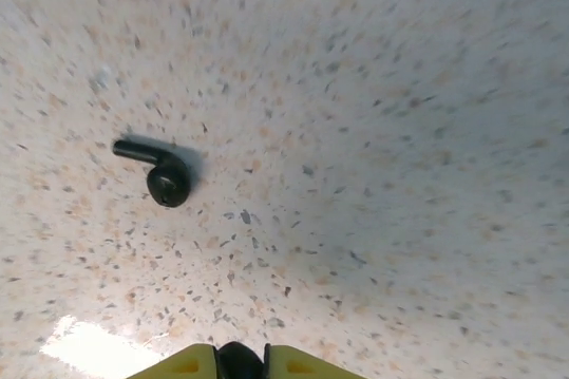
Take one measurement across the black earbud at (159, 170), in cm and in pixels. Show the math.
True size ≈ 2.8 cm
Opposite edges: (135, 141), (185, 200)
Size in pixels = √((185 - 135)² + (200 - 141)²) = 77 px
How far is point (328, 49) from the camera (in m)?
0.138
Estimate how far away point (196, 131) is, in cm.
14.5
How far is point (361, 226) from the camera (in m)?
0.139
